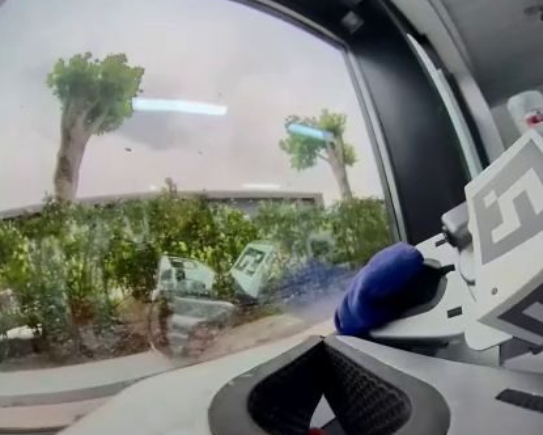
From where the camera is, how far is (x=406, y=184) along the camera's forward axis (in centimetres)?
29.0

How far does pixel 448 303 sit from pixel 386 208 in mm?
257

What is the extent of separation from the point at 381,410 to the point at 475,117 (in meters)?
3.056

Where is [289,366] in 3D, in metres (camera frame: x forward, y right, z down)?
(0.070, 0.005, 0.063)

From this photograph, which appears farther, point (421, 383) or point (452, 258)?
point (452, 258)

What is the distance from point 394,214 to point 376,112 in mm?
202

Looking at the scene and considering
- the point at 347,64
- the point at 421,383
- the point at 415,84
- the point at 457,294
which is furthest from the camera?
the point at 347,64

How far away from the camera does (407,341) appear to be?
107 millimetres

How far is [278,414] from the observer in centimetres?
5.8

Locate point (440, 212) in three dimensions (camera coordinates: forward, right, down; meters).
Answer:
(0.250, 0.276, -0.013)

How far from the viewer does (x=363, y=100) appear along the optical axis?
0.339m

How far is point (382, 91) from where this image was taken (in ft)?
1.006

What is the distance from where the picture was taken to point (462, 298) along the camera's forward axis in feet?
0.272

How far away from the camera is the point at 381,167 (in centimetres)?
32.0

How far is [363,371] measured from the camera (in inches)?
2.34

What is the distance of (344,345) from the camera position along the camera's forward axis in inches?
3.21

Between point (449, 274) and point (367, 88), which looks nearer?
point (449, 274)

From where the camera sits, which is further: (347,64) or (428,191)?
(347,64)

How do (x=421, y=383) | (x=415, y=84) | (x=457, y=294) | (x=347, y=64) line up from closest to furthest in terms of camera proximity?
(x=421, y=383) → (x=457, y=294) → (x=415, y=84) → (x=347, y=64)

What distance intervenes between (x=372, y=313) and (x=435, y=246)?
82 mm

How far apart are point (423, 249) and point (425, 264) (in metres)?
0.018

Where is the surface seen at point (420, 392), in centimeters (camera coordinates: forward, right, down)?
(3.6, 4.4, 5.6)

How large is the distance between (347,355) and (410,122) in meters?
0.375
